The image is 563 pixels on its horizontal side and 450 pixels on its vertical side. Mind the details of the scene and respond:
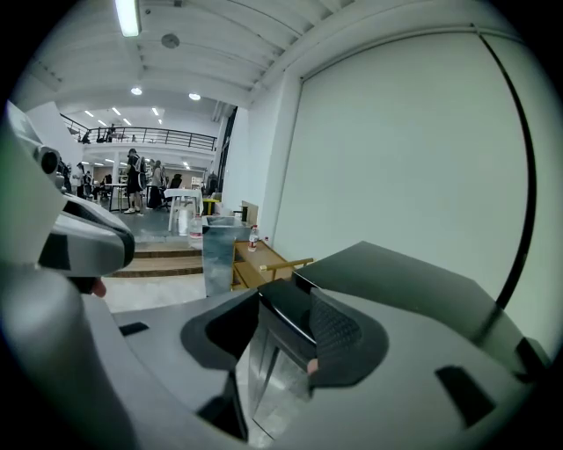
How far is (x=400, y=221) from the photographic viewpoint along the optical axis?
0.569 meters

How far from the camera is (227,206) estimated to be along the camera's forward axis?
2.649 meters

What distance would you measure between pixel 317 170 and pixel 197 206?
2180 millimetres

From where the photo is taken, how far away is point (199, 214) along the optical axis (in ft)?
7.014

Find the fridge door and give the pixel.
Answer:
[287,309]

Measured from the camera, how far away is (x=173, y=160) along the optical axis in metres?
5.080

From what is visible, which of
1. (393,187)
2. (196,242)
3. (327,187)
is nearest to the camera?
(393,187)

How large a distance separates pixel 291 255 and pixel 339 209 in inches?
25.49

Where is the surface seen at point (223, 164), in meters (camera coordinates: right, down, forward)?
(-2.536, -2.510, 5.015)

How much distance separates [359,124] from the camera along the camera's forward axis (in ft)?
2.330

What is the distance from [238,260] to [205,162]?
6823mm

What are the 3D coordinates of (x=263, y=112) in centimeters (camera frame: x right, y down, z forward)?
(-27.4, -145.9, 142.4)

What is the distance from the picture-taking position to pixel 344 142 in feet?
2.685

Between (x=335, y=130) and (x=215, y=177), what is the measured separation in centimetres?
558.5

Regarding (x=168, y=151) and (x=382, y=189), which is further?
(x=168, y=151)

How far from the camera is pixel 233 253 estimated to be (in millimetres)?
1262

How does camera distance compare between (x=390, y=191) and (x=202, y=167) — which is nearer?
(x=390, y=191)

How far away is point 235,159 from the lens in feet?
7.650
